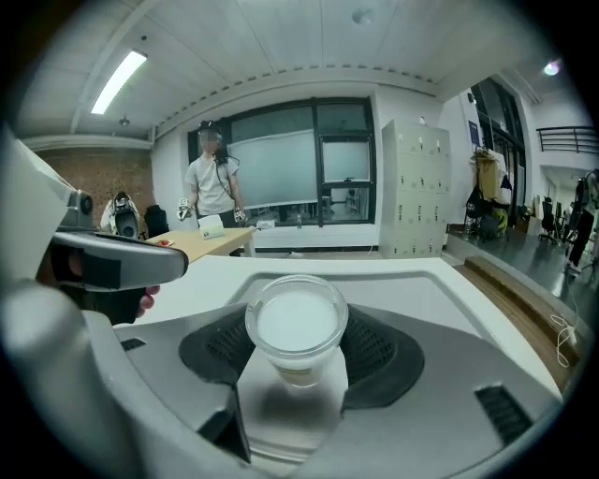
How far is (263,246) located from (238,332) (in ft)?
7.771

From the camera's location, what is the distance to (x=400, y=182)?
4.632ft

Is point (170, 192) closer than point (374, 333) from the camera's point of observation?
No

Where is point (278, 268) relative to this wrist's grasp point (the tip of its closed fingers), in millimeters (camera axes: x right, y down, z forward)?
(-47, 27, 241)

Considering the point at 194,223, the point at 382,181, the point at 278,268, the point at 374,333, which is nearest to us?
the point at 374,333

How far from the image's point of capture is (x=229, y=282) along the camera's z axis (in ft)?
1.023

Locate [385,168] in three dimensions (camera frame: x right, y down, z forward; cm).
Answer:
(116.7, -92.5, 165.5)

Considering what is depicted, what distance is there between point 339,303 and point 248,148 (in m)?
2.830

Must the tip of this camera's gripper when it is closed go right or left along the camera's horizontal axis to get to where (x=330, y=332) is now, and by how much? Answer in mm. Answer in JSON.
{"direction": "right", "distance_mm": 28}

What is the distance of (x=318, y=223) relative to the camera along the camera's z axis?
7.821 feet

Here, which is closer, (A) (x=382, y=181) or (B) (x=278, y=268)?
(B) (x=278, y=268)

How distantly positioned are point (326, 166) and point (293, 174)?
1.839 feet

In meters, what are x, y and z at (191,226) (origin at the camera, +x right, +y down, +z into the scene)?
(-2.267, -0.200, 2.533)

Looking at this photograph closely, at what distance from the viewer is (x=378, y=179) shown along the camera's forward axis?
77.09 inches

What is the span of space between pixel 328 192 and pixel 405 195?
3.900 feet

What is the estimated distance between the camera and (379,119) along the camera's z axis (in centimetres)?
154.8

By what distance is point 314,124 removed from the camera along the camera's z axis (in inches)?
77.30

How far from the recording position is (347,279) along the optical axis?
0.278 m

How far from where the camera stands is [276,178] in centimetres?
231.8

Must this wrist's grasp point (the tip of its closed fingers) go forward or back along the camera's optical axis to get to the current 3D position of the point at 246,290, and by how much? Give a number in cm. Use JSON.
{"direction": "forward", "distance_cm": 14.3}

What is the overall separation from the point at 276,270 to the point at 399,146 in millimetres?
1923

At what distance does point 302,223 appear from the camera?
2.495 metres

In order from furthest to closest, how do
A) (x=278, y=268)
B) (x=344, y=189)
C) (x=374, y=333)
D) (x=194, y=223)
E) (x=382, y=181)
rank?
1. (x=194, y=223)
2. (x=344, y=189)
3. (x=382, y=181)
4. (x=278, y=268)
5. (x=374, y=333)

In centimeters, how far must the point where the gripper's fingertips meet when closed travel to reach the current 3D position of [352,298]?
16.8

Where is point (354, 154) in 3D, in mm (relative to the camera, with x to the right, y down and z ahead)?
(884, -1327, 2028)

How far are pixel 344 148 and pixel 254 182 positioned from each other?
166.2cm
